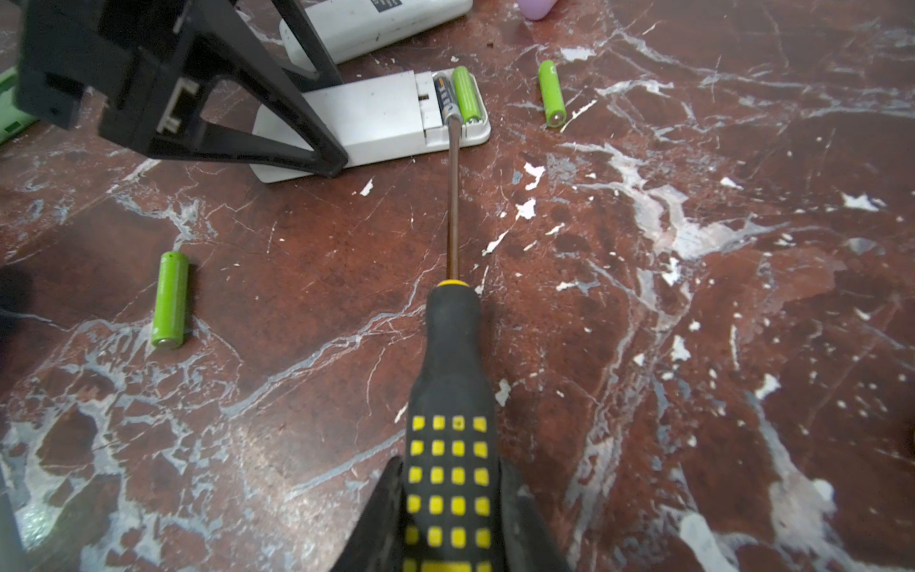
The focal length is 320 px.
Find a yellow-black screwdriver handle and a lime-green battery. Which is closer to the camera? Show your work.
Yellow-black screwdriver handle: at (452, 537), depth ≈ 6.3 cm
Lime-green battery: at (173, 265), depth ≈ 15.0 cm
Comparison: 6.3 < 15.0
Answer: yellow-black screwdriver handle
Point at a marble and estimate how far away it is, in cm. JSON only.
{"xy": [697, 291], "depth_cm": 13.0}
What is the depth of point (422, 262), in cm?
14.8
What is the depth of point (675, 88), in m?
0.18
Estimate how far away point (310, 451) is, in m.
0.12
